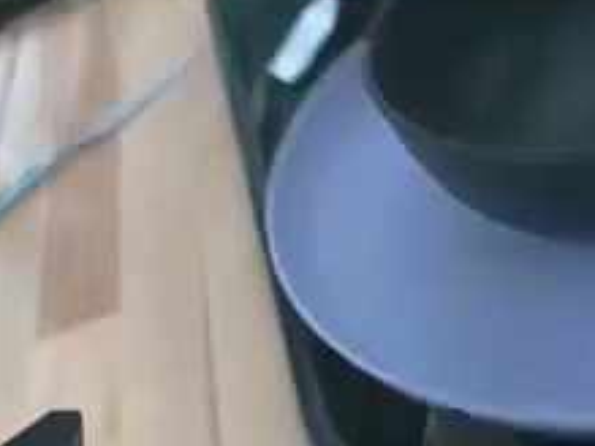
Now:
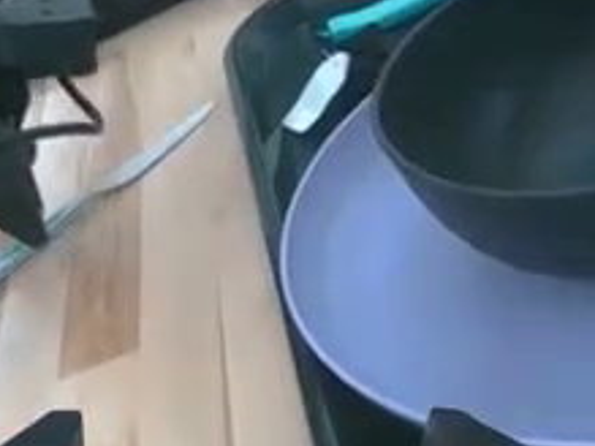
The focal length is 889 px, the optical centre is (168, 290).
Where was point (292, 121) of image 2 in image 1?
[277, 68]
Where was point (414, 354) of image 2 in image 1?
[407, 321]
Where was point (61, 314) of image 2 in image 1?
[38, 272]
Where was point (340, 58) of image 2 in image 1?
[328, 2]
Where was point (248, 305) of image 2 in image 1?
[233, 266]
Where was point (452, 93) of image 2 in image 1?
[449, 43]
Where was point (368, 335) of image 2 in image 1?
[358, 300]
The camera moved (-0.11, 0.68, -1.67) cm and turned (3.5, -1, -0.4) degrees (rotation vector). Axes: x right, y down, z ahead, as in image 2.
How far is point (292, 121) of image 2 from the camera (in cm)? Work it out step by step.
Same point in image 1: (277, 68)
Lens distortion: small
Without the rotation = (277, 68) rotated by (-3.5, 1, 0.4) degrees = (293, 125)
Parallax in y = 125 - 121 = 4 px, too small to triangulate
Depth by eye ≈ 49.2 cm
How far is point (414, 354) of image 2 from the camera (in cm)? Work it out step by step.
Same point in image 1: (407, 321)
Lens distortion: small
Without the rotation = (407, 321) rotated by (-3.5, 1, 0.4) degrees = (424, 378)
Parallax in y = 378 - 354 = 24 px
Pixels from centre = 378 - 290 = 88 px
Depth = (focal length * move down - pixels from centre * move ahead) / parallax = (889 * 0.68 - 88 * (-1.67)) / 24 = (604.52 - (-146.96)) / 24 = 751.48 / 24 = 31.3 cm
